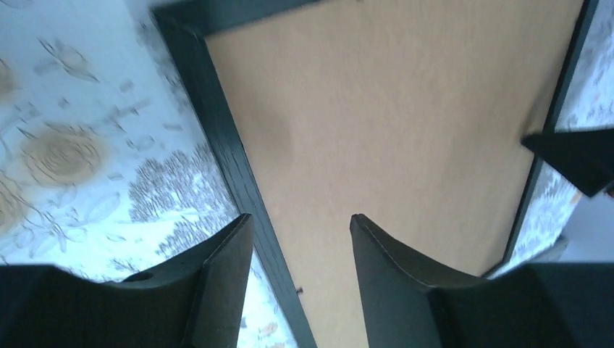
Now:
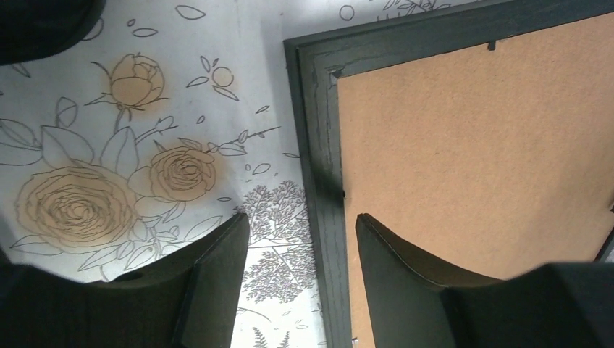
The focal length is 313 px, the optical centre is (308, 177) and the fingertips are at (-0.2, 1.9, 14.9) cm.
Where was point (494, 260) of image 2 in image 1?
[423, 202]
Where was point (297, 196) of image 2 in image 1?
[192, 164]
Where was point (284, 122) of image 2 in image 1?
[155, 96]
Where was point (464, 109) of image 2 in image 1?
[348, 57]
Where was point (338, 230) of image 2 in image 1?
[248, 183]
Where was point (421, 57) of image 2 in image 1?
[286, 8]
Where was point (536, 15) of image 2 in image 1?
out of view
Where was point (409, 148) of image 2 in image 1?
[301, 100]
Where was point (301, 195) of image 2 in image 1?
[196, 163]
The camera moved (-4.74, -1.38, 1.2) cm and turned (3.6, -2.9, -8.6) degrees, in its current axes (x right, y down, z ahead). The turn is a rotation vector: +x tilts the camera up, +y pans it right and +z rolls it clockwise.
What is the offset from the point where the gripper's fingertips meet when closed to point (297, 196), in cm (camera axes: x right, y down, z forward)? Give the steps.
Match in image 1: (192, 164)
Lens distortion: small
Without the rotation = (192, 164) rotated by (-3.6, 2.9, 8.6) degrees = (212, 168)
Parallax in x = 212 - 297 = -85 px
Pixels from centre = 212 - 308 = -96 px
Depth = (focal length * move right - pixels from centre * move ahead) / parallax = (313 * (-4.74) - (-96) * 1.2) / (-85) = (-1483.62 - (-115.2)) / (-85) = -1368.42 / (-85) = 16.1 cm
Right of the camera = (x - centre x) * depth / focal length = (297 - 308) * 16.1 / 313 = -0.6 cm
Down from the camera = (y - centre y) * depth / focal length = (196 - 177) * 16.1 / 313 = 1.0 cm
From the fingertips = (right, down, depth) - fingertips = (-0.6, 1.0, 16.1) - (-0.2, 1.9, 14.9) = (-0.4, -0.9, 1.2) cm
Would the fingertips close on that exact spot? maybe
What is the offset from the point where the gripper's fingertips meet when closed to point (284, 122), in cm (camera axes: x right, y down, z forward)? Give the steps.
Match in image 1: (155, 96)
Lens distortion: small
Without the rotation = (155, 96) rotated by (-3.6, 2.9, 8.6) degrees = (188, 98)
Parallax in x = 188 - 284 = -96 px
Pixels from centre = 188 - 308 = -120 px
Depth = (focal length * move right - pixels from centre * move ahead) / parallax = (313 * (-4.74) - (-120) * 1.2) / (-96) = (-1483.62 - (-144)) / (-96) = -1339.62 / (-96) = 14.0 cm
Right of the camera = (x - centre x) * depth / focal length = (284 - 308) * 14.0 / 313 = -1.1 cm
Down from the camera = (y - centre y) * depth / focal length = (122 - 177) * 14.0 / 313 = -2.5 cm
From the fingertips = (right, down, depth) - fingertips = (-1.1, -2.5, 14.0) - (-0.2, 1.9, 14.9) = (-0.9, -4.4, -0.9) cm
Would the fingertips close on that exact spot? no
